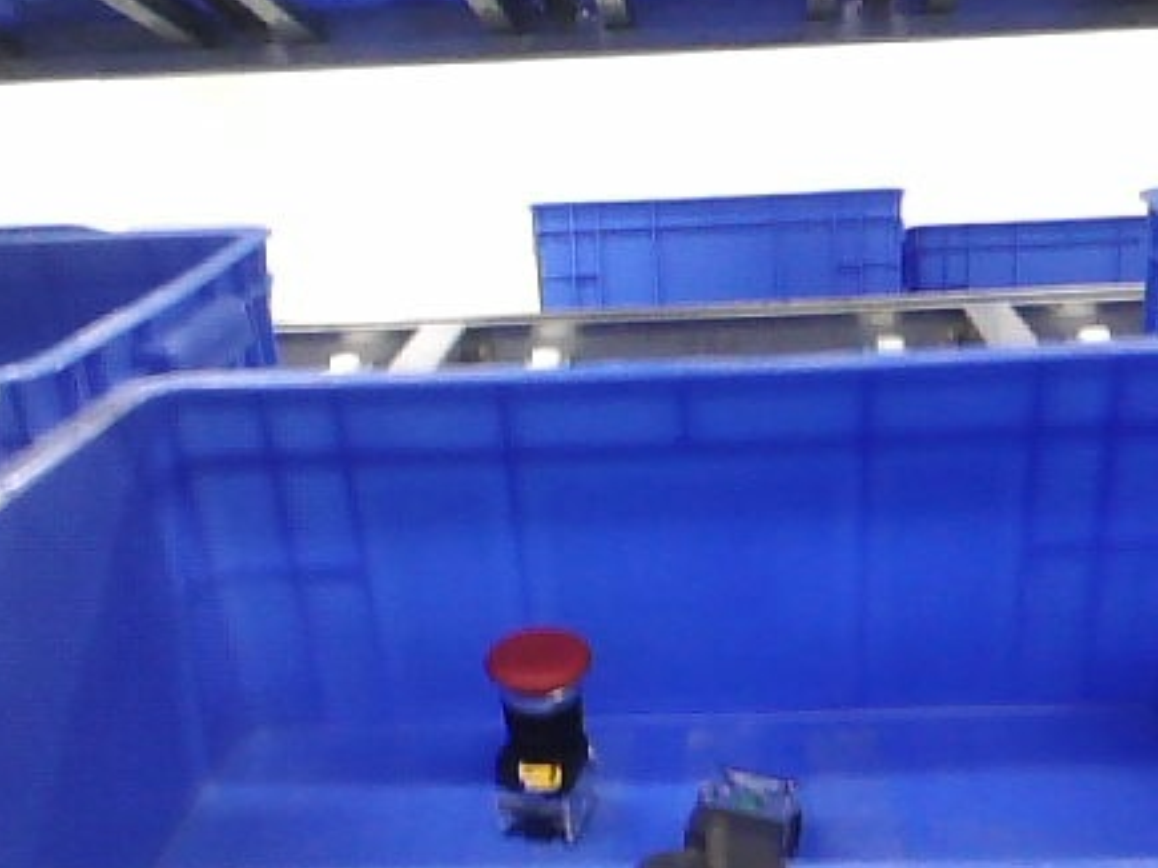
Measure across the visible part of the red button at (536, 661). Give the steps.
Real size ≈ 3.6 cm
Opposite edges: (485, 661), (589, 661)
Size in pixels = 589 - 485 = 104 px
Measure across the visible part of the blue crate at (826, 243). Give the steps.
Real size ≈ 38.0 cm
Opposite edges: (538, 257), (899, 242)
Size in pixels = √((899 - 538)² + (257 - 242)²) = 361 px
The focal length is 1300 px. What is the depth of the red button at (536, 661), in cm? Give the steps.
Depth = focal length · real size / size in pixels = 1300 · 3.6 / 104 = 45.0 cm
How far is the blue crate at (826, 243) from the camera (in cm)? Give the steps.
Depth = focal length · real size / size in pixels = 1300 · 38.0 / 361 = 136.8 cm
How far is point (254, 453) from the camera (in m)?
0.500
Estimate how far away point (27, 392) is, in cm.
51.3
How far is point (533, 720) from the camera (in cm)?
45.5
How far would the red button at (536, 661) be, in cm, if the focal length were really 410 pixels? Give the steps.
Depth = focal length · real size / size in pixels = 410 · 3.6 / 104 = 14.2 cm
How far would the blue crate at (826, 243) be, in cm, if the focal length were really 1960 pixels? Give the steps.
Depth = focal length · real size / size in pixels = 1960 · 38.0 / 361 = 206.3 cm
